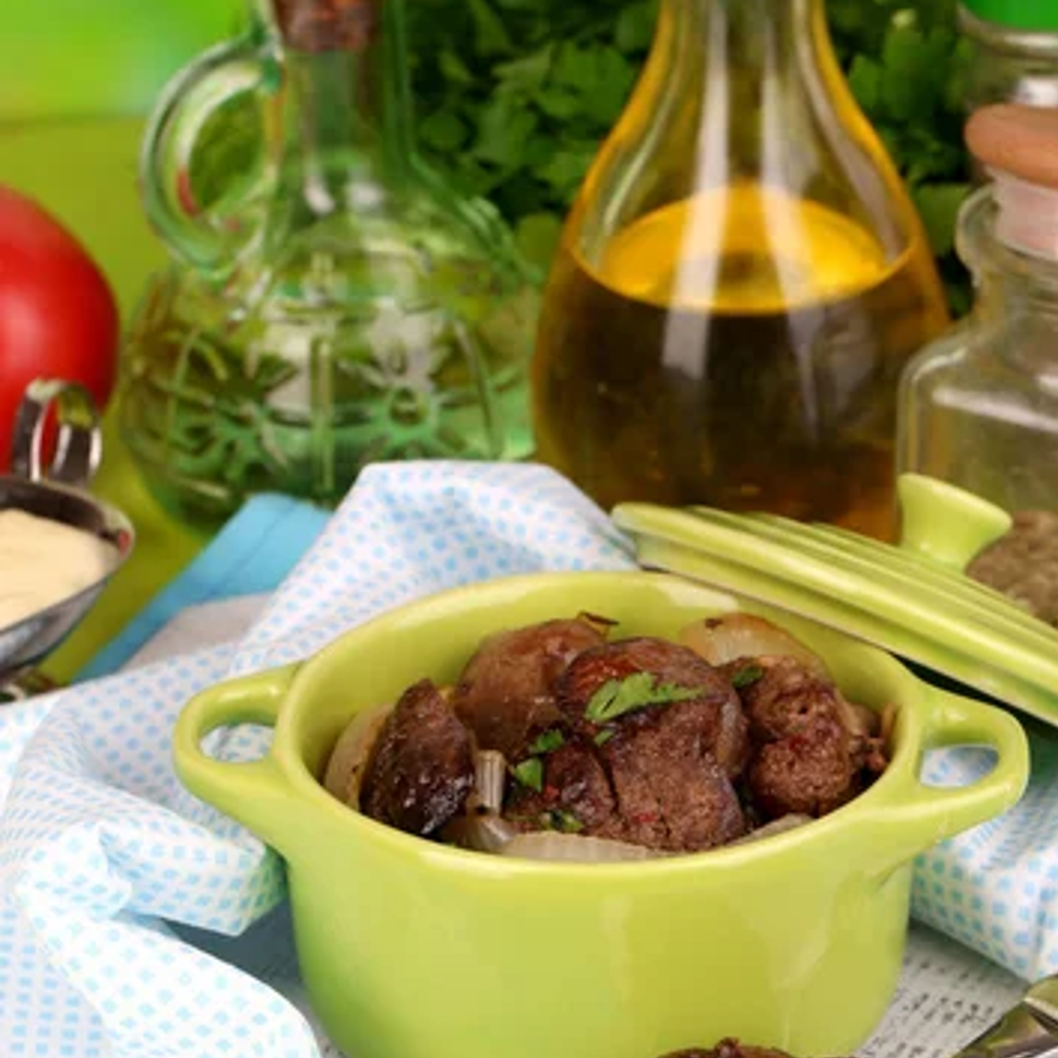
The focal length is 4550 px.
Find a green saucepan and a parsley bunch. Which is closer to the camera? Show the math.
Green saucepan: at (581, 936), depth: about 71.9 cm
Parsley bunch: at (593, 16), depth: about 108.2 cm
Compare the depths: 71.9 < 108.2
Answer: green saucepan
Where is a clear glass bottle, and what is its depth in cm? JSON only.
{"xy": [315, 243], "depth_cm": 98.4}
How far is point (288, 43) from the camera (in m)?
0.97
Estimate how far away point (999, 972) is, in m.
0.79
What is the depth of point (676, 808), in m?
0.73
